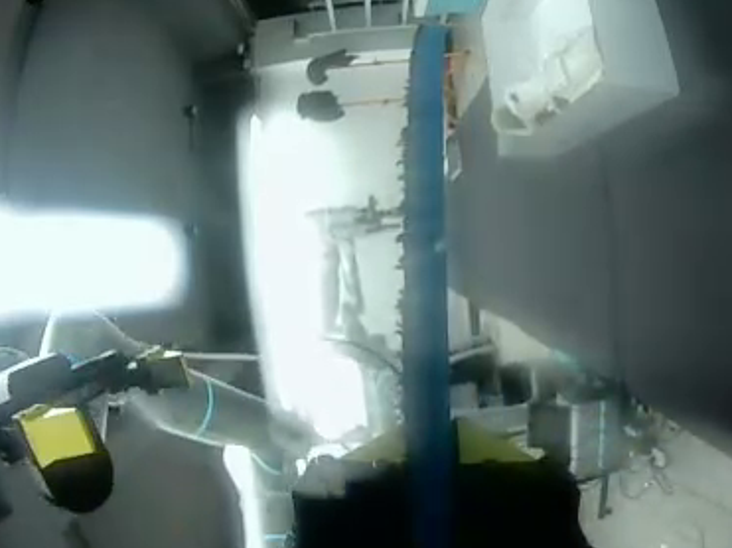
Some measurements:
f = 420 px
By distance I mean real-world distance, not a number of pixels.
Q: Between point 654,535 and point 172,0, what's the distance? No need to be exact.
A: about 555 centimeters
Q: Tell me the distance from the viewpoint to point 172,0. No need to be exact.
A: about 322 centimeters
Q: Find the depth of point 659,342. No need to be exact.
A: about 41 centimeters
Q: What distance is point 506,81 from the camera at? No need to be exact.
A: about 64 centimeters
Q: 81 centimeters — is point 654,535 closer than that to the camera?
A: no
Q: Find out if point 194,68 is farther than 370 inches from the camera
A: no
